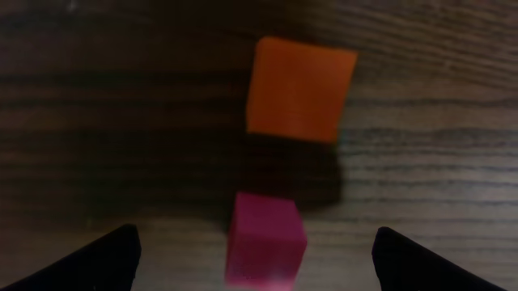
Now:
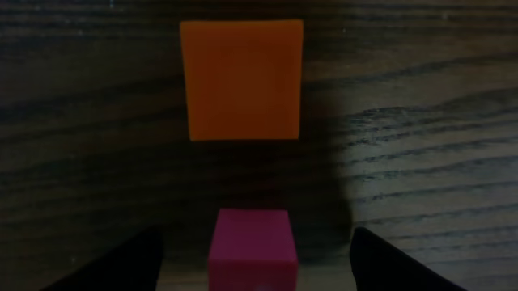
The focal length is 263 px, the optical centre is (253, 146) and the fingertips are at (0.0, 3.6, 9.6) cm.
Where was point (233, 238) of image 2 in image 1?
[253, 218]
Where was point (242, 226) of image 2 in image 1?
[259, 209]
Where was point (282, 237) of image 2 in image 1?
[293, 222]
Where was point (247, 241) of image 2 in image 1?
[265, 221]
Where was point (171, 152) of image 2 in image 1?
[205, 137]
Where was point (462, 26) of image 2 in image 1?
[458, 74]
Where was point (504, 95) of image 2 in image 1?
[477, 133]
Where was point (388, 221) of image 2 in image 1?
[374, 219]
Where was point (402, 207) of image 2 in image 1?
[387, 210]
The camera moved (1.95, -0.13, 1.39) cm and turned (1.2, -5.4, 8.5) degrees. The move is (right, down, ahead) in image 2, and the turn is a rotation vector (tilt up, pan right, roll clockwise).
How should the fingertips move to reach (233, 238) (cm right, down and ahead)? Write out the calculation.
In image 1: (253, 218)
Lens distortion: small
Without the rotation = (253, 218) rotated by (-1.2, 5.4, -8.5) degrees = (289, 222)
Shift in x = 289 - 233 = 56 px
Pixels from centre = 289 - 253 = 36 px
Depth = (focal length * move right - pixels from centre * move ahead) / shift = (263 * 1.95 - 36 * 1.39) / 56 = (512.85 - 50.04) / 56 = 462.81 / 56 = 8.3 cm
Right of the camera = (x - centre x) * depth / focal length = (233 - 253) * 8.3 / 263 = -0.6 cm
Down from the camera = (y - centre y) * depth / focal length = (238 - 146) * 8.3 / 263 = 2.9 cm
From the fingertips = (right, down, depth) - fingertips = (-0.6, 2.9, 8.3) - (0.0, 3.6, 9.6) = (-0.6, -0.7, -1.3) cm
Between the fingers? maybe
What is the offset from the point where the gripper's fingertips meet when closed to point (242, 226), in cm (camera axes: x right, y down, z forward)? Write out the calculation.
In image 1: (259, 209)
Lens distortion: small
Without the rotation = (259, 209) rotated by (-1.2, 5.4, -8.5) degrees = (294, 212)
Shift in x = 294 - 242 = 52 px
Pixels from centre = 294 - 253 = 41 px
Depth = (focal length * move right - pixels from centre * move ahead) / shift = (263 * 1.95 - 41 * 1.39) / 52 = (512.85 - 56.99) / 52 = 455.86 / 52 = 8.8 cm
Right of the camera = (x - centre x) * depth / focal length = (242 - 253) * 8.8 / 263 = -0.4 cm
Down from the camera = (y - centre y) * depth / focal length = (226 - 146) * 8.8 / 263 = 2.7 cm
From the fingertips = (right, down, depth) - fingertips = (-0.4, 2.7, 8.8) - (0.0, 3.6, 9.6) = (-0.4, -0.9, -0.8) cm
Between the fingers? maybe
